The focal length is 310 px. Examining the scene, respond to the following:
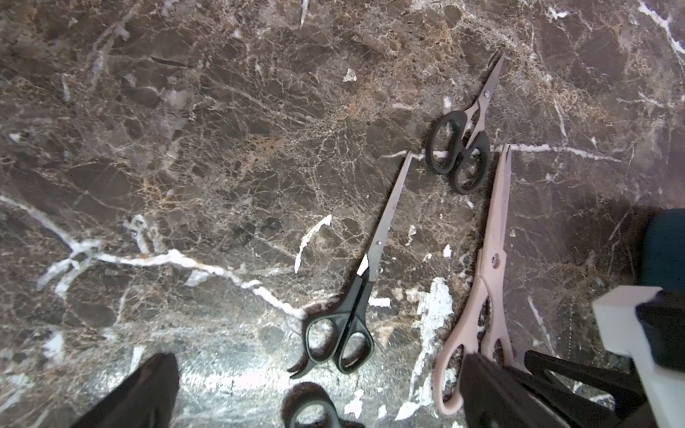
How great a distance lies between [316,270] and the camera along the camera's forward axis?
207mm

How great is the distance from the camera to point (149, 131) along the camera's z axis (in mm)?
160

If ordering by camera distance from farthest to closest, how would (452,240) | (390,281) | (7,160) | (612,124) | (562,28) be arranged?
(612,124), (562,28), (452,240), (390,281), (7,160)

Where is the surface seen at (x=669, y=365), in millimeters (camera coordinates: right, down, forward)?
(159, 69, 168)

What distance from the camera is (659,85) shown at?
1.167 feet

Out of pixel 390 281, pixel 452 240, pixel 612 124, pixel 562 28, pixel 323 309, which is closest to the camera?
pixel 323 309

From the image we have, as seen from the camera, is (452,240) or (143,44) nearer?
(143,44)

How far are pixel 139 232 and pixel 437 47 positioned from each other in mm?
236

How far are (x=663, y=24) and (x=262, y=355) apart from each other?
0.508 m

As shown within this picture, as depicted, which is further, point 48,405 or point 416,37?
point 416,37

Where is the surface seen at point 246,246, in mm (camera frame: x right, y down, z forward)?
(-60, 18, 186)

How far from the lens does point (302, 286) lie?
204 mm

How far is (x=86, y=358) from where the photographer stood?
15.6cm

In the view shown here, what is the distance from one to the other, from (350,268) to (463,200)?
0.356ft

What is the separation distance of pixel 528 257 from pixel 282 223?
8.86 inches

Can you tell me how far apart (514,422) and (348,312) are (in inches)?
5.29

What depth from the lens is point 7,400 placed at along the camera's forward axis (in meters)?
0.144

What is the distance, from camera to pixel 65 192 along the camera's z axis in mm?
146

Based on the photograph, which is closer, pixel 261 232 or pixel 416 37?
pixel 261 232

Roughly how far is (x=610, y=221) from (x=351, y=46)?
0.315 metres

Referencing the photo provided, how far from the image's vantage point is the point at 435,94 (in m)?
0.236

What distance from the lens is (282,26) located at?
18.5cm

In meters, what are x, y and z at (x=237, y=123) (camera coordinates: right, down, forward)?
(-0.064, -0.051, 0.179)
